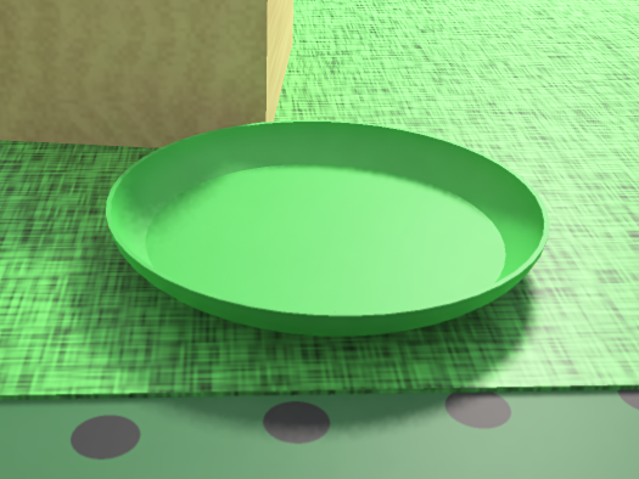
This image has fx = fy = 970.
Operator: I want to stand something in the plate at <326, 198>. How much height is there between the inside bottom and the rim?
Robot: roughly 12 mm
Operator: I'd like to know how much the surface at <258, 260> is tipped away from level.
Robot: roughly 0°
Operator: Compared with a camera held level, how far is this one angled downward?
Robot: roughly 28°
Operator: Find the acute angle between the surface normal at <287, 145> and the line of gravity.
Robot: roughly 47°
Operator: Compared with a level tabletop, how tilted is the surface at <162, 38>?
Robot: roughly 90°
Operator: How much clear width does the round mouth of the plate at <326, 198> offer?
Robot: roughly 128 mm
